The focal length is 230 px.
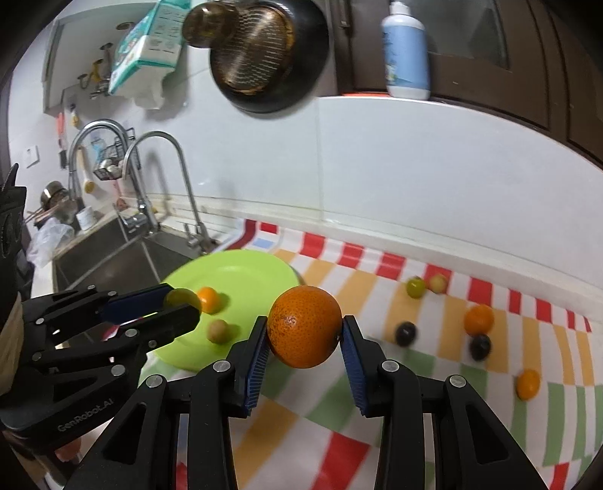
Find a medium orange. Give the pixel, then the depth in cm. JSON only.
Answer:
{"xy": [479, 319], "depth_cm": 20.3}

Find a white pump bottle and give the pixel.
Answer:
[406, 52]

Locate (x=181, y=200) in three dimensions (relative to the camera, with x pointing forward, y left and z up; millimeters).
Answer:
(590, 340, 130)

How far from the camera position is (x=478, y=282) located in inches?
10.76

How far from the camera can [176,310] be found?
0.408 feet

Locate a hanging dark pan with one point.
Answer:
[272, 56]

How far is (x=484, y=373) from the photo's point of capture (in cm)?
16.8

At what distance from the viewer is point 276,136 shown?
36.0cm

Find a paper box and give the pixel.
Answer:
[150, 40]

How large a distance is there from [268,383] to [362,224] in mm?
269

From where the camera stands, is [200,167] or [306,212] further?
[200,167]

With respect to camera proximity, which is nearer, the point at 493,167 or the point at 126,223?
the point at 493,167

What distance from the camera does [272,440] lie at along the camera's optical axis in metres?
0.149

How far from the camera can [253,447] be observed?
14.2cm

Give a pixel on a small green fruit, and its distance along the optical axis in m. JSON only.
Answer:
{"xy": [415, 287], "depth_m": 0.277}

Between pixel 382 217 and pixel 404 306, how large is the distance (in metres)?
0.139

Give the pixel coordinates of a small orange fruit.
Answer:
(528, 383)

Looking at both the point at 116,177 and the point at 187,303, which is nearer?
the point at 187,303

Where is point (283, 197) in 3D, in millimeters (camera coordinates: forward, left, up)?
(420, 33, 87)

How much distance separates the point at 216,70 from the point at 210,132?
15.0 cm

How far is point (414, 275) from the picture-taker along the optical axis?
12.44 inches

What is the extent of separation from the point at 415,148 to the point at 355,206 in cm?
13.2

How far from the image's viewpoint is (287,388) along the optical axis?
0.196m
